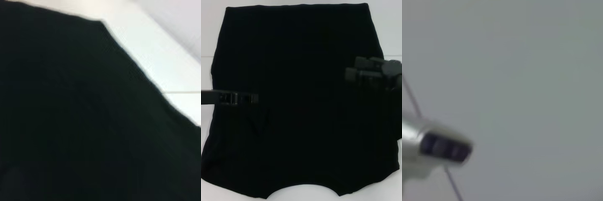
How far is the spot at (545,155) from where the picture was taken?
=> 88.3 centimetres
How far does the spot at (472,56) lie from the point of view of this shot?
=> 84.7 centimetres
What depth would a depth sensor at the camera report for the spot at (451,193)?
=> 85.5 centimetres
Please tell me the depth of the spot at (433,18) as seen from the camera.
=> 83.0 centimetres
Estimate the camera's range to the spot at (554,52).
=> 87.4 centimetres
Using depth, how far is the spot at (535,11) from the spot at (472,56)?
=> 10.8 centimetres
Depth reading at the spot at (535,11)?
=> 86.3 centimetres
